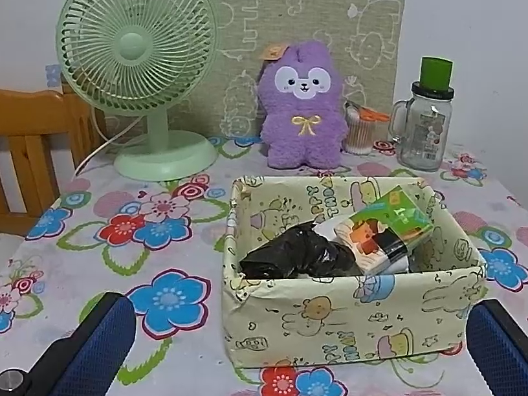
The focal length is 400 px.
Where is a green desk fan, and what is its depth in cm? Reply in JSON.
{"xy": [137, 61], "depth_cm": 45.2}
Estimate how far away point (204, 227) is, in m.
0.477
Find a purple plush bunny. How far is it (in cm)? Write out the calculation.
Location: (302, 112)
Opposite edges: (264, 108), (341, 103)
Apparent span = sqrt((341 - 264)^2 + (108 - 103)^2) = 77 px
Physical span ≈ 12.4 cm
Depth = focal length * physical span / apparent span = 400 * 12.4 / 77 = 64.4 cm
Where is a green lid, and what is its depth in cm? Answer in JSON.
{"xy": [437, 74], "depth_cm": 59.1}
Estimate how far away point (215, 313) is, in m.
0.352
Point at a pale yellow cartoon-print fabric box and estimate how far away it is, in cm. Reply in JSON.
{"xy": [347, 313], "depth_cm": 26.7}
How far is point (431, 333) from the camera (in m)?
0.295
